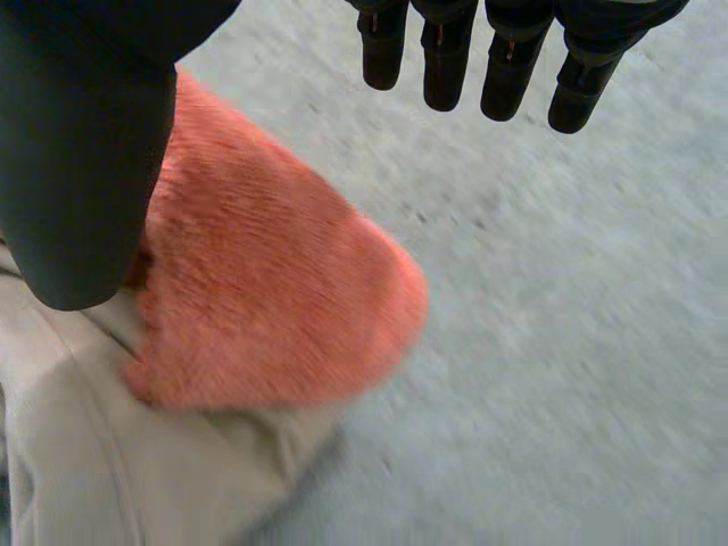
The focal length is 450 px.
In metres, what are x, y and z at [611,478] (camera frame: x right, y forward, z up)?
(0.331, 0.585, -0.276)

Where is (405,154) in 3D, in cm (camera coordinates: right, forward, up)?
(5.7, 56.5, 14.5)

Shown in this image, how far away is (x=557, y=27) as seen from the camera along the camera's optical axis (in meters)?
0.543

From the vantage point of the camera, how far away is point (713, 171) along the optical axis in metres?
0.546

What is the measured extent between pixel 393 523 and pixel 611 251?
0.460 metres

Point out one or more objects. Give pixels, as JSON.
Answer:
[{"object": "beige cloth", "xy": [114, 454]}, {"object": "orange towel", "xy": [261, 296]}]

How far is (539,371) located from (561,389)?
0.037 meters

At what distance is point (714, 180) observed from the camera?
547mm

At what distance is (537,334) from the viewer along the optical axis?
57.5 cm

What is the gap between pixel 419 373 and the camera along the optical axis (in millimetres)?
587

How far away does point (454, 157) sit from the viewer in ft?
1.844

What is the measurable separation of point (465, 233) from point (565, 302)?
0.508 ft

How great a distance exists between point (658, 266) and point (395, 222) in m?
0.335

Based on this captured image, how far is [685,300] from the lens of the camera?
56.1 cm

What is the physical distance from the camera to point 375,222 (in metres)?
0.572
